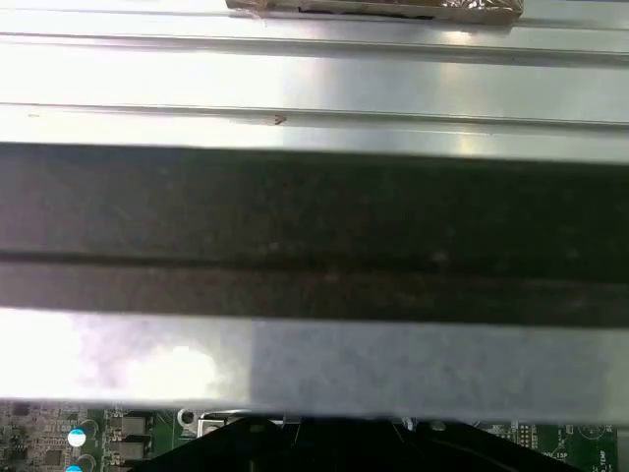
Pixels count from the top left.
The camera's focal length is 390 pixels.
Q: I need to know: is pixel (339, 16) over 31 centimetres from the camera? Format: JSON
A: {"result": false}
